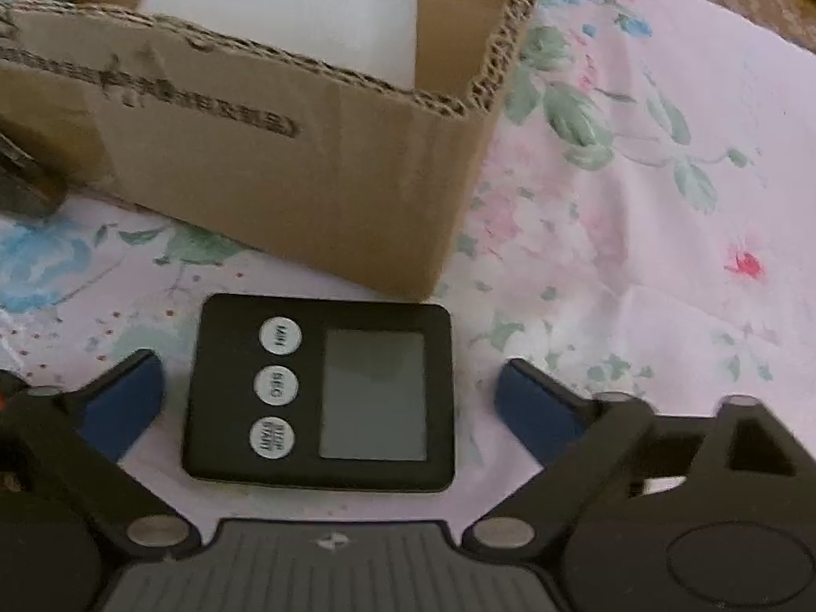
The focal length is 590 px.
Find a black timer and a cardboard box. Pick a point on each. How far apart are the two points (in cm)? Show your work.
Black timer: pixel (310, 394), depth: about 14.6 cm
Cardboard box: pixel (336, 171), depth: about 12.4 cm
Gap in the image plane: about 5.5 cm
Depth gap = 14.6 - 12.4 = 2.2 cm
Distance = sqrt(gap in the image plane^2 + depth gap^2) = sqrt(5.5^2 + 2.2^2) = 5.9 cm
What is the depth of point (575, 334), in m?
0.161
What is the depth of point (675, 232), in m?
0.182
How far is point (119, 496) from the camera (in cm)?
6.2
